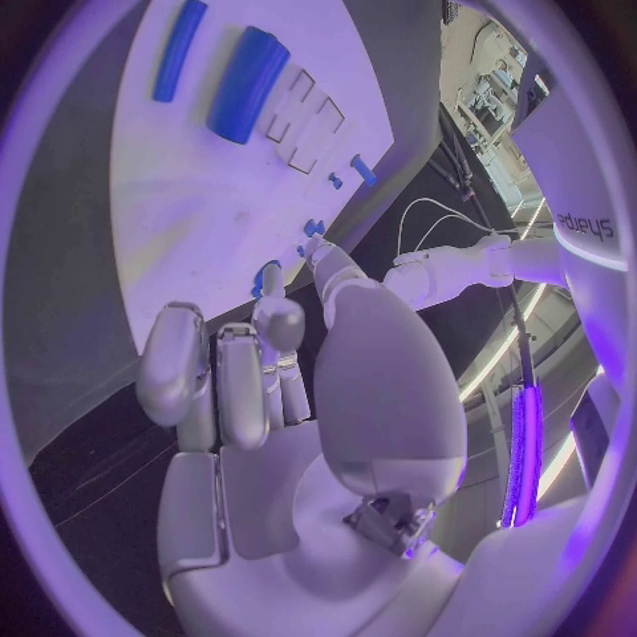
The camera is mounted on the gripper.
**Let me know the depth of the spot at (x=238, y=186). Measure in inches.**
6.1 in

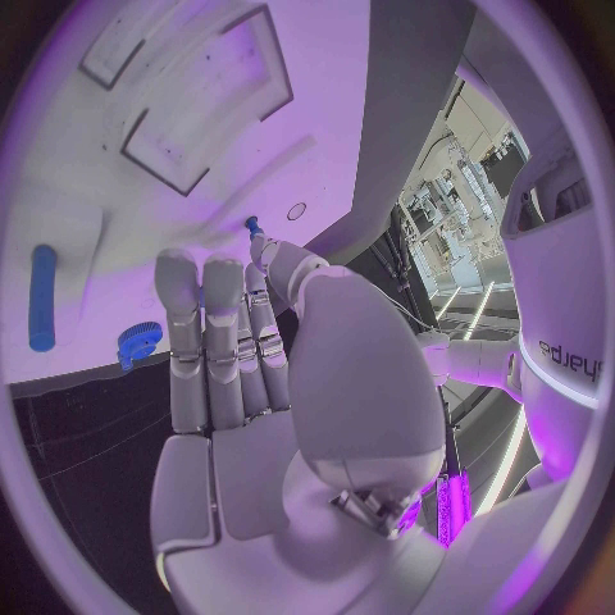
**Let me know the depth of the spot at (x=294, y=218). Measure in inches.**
7.3 in

